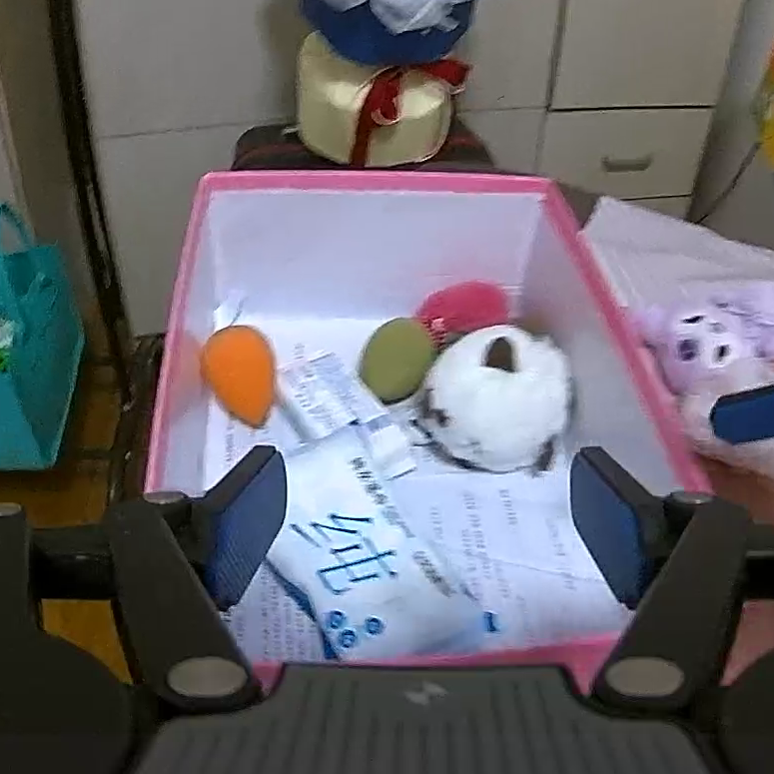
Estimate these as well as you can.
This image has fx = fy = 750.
In a left-right mirrored copy of the photo, which side of the green ball at (398, 357) is the orange plush ball at (239, 372) on, left or right?
Right
After rotating the photo 90 degrees counterclockwise, is the orange plush ball at (239, 372) higher or lower than the white plush toy?
Lower
Suppose the photo fades out column by column, beginning on the left. Is the pink box at (598, 312) gone before the middle of the picture?
No
